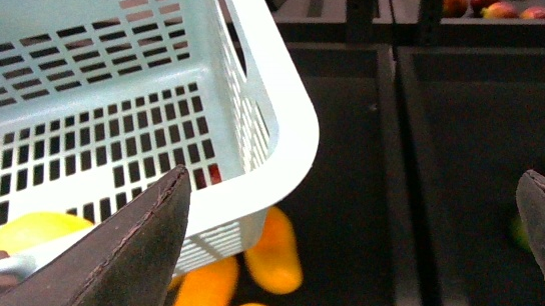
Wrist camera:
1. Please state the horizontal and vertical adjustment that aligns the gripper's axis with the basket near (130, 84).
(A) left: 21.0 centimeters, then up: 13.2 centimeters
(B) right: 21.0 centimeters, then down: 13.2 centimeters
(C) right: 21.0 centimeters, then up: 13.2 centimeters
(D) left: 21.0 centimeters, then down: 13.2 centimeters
D
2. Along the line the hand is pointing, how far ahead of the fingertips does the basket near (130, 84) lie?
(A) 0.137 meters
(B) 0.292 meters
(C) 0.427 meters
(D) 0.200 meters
B
